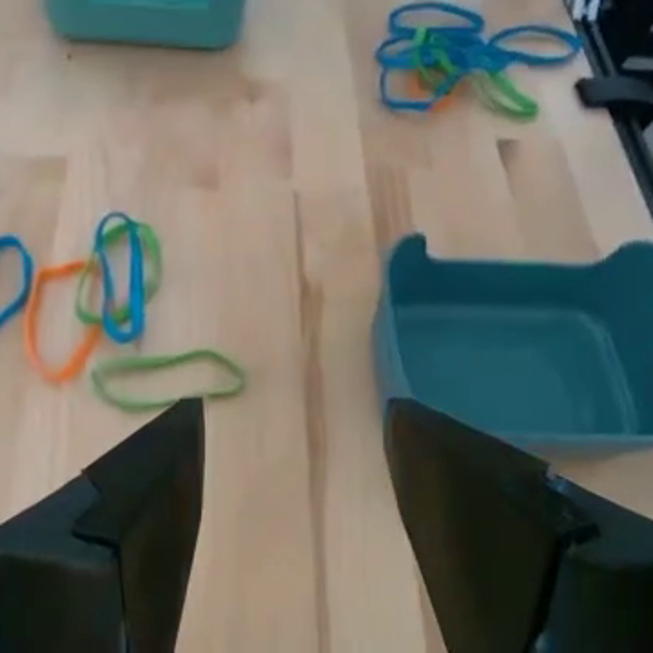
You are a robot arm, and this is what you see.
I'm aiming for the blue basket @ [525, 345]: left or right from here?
right
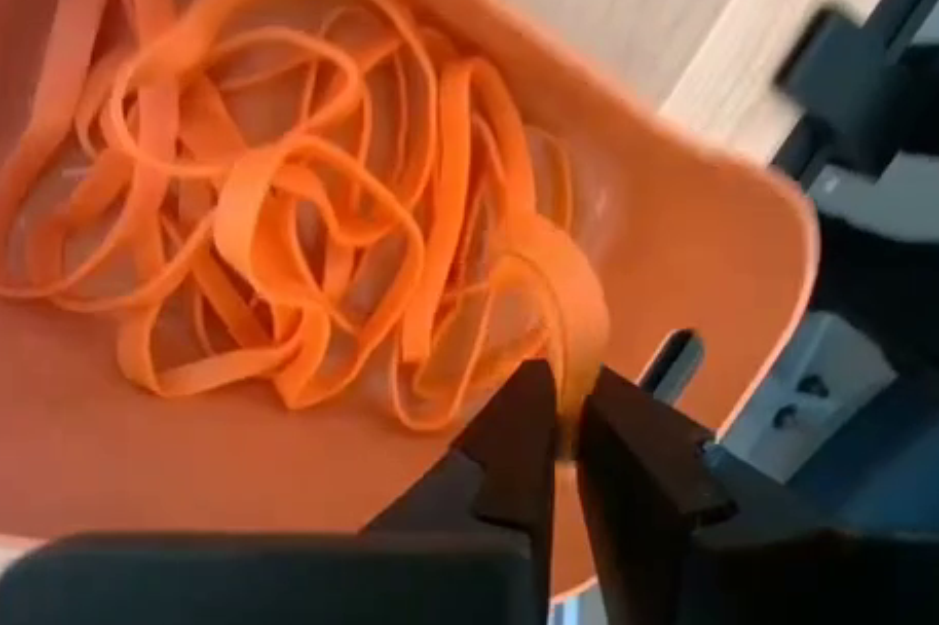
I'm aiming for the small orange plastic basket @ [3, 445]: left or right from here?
left
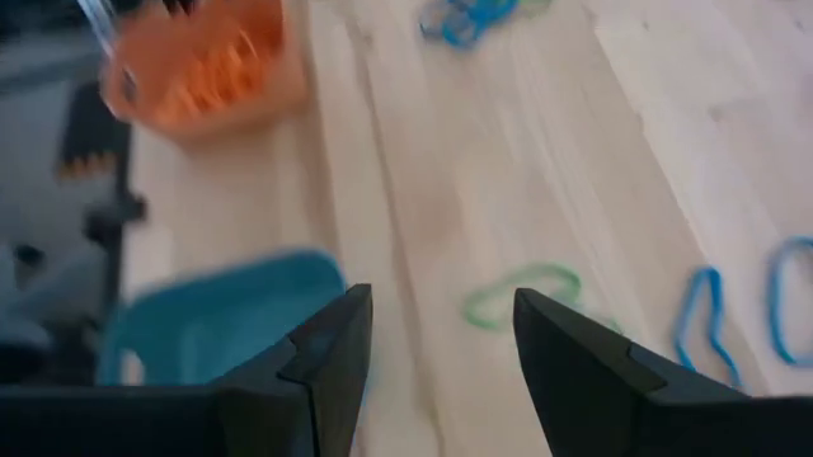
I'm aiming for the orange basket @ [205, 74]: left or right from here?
left
